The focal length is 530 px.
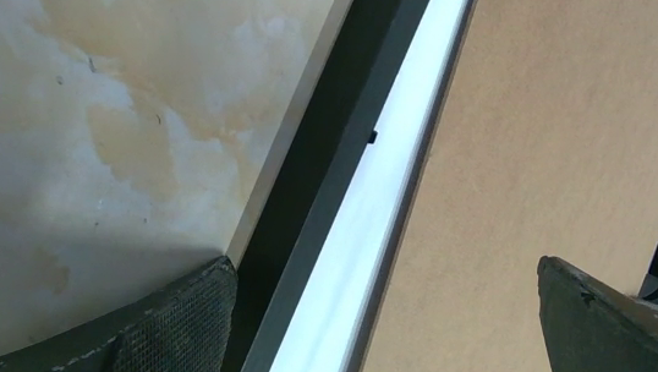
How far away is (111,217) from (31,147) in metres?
0.02

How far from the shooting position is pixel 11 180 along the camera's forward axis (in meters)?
0.10

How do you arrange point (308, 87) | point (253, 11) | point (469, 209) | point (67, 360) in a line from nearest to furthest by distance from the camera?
1. point (67, 360)
2. point (253, 11)
3. point (308, 87)
4. point (469, 209)

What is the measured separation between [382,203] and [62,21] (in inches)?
4.62

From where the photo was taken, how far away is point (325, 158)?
0.15 metres

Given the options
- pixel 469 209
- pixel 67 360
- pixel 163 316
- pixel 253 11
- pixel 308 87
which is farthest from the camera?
pixel 469 209

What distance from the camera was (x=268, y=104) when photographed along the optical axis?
14.2 centimetres

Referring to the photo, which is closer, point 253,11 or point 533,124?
point 253,11

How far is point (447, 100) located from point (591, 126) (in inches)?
4.95

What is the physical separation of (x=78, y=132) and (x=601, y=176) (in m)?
0.28

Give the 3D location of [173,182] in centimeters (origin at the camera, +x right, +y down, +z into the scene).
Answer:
(-3.6, -0.1, 12.7)

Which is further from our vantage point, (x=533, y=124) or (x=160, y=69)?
(x=533, y=124)

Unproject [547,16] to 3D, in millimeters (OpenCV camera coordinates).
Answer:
(91, -70, 212)

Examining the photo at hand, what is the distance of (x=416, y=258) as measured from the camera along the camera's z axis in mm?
213

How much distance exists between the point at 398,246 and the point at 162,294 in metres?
0.11

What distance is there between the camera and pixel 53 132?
101 millimetres

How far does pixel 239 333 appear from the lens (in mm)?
155

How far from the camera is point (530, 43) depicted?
0.21 meters

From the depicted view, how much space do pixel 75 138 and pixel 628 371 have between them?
0.360ft

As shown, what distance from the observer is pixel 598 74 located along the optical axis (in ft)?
0.84

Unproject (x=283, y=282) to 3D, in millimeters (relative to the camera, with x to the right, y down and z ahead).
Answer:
(-13, 28, 155)

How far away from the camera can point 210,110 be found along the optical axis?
128 mm

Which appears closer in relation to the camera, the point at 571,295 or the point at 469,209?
the point at 571,295
